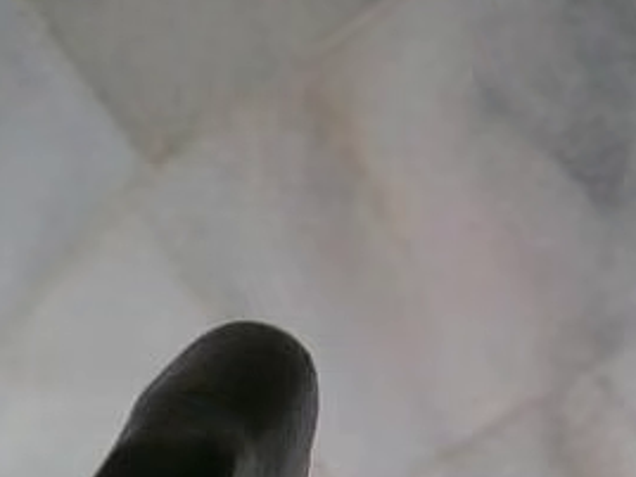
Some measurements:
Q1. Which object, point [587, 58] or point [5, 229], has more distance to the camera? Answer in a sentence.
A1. The farther one is point [5, 229].

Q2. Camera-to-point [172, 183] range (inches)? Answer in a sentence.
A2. That's 25.4 in.

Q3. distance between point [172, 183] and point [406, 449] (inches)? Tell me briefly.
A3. ~9.2 in

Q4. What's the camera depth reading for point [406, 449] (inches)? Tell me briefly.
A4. 24.8 in or so.

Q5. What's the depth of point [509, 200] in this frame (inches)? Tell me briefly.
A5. Depth: 23.1 in.

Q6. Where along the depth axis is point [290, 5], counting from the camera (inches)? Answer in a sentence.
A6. It's 23.9 in away.

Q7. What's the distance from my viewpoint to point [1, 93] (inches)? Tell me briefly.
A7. Roughly 26.4 in.

